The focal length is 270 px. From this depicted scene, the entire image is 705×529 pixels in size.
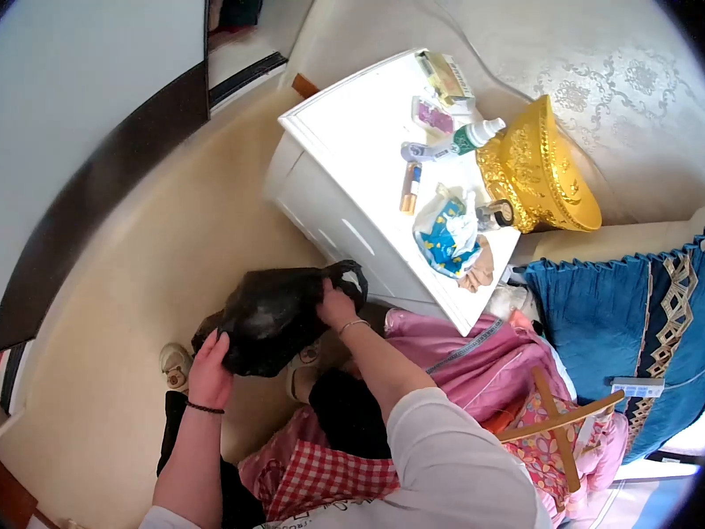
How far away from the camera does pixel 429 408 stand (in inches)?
10.57

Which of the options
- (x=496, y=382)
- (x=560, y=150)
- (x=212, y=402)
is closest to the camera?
(x=212, y=402)

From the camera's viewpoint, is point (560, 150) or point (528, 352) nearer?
point (560, 150)

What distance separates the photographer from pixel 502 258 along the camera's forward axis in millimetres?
483

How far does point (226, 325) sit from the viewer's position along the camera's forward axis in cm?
35.4

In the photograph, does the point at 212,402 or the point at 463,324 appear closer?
the point at 212,402

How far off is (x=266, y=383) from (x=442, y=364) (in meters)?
0.550

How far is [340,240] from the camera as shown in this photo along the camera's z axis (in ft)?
1.976

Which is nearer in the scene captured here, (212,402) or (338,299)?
(212,402)

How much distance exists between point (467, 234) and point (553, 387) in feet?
2.009

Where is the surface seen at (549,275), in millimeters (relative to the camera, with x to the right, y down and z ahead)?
(437, 23, 485)

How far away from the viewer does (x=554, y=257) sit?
0.546m

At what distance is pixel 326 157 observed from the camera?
0.347 m

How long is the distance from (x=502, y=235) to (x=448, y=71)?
345 mm

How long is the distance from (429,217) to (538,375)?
1.476ft

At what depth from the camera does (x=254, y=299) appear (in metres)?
0.526

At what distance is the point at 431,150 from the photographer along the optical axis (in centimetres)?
40.2

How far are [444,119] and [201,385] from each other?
572 millimetres

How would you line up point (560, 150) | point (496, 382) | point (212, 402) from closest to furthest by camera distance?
point (212, 402) → point (560, 150) → point (496, 382)

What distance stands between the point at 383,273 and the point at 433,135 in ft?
0.970

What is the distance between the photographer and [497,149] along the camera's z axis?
1.453ft

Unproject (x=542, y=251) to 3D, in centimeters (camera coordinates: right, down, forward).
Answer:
(46.5, -3.3, 54.7)

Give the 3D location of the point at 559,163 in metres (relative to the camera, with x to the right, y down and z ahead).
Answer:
(0.372, -0.179, 0.355)
